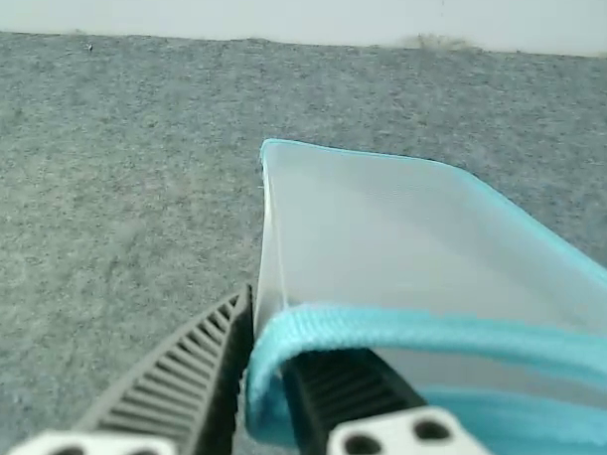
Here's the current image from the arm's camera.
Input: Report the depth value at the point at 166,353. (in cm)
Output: 9.9
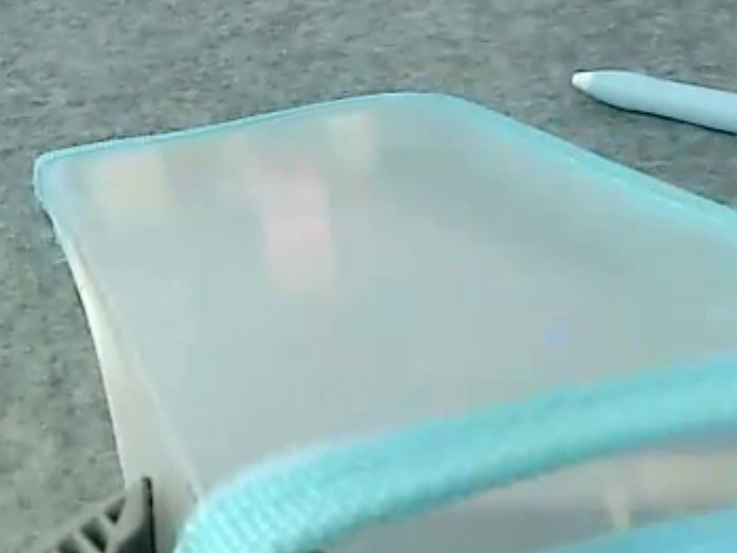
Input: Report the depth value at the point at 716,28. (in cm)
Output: 29.8
